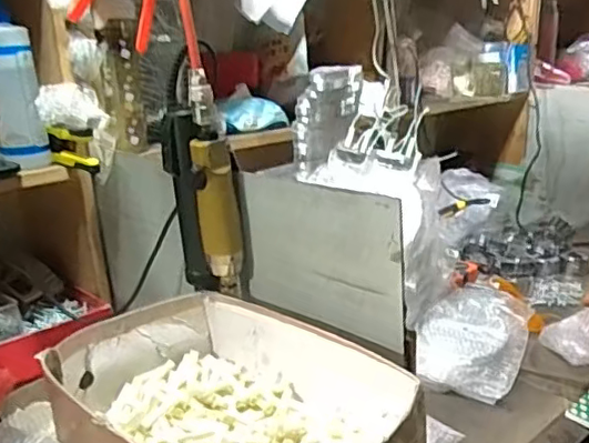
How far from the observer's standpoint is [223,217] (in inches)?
25.00

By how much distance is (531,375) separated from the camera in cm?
83.8

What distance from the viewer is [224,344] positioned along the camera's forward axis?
25.43 inches

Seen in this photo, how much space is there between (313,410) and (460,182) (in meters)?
0.907

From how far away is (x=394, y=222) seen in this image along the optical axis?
1.651ft

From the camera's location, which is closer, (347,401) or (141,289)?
(347,401)

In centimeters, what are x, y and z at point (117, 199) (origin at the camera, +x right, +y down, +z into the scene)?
(-23.0, -2.6, 84.3)

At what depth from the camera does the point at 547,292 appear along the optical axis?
1.103 meters

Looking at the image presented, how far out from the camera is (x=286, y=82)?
1202 millimetres

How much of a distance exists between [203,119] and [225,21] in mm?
706

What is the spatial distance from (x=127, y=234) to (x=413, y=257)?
38.4 cm

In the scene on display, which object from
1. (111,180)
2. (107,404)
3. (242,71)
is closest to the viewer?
(107,404)

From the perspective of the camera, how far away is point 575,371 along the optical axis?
835mm

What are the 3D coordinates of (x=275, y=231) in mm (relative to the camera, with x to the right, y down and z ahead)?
(-18, 12, 624)

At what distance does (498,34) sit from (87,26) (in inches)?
43.03

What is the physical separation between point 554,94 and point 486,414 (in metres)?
1.069

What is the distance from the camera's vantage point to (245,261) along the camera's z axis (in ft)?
2.157

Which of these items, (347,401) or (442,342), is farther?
(442,342)

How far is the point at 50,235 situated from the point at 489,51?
3.591ft

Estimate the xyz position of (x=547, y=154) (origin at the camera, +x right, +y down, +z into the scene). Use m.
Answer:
(0.644, -0.164, 1.644)

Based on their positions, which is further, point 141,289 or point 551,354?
point 551,354

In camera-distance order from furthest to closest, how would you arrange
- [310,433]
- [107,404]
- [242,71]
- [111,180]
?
[242,71] → [111,180] → [107,404] → [310,433]

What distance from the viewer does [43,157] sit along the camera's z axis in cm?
84.4
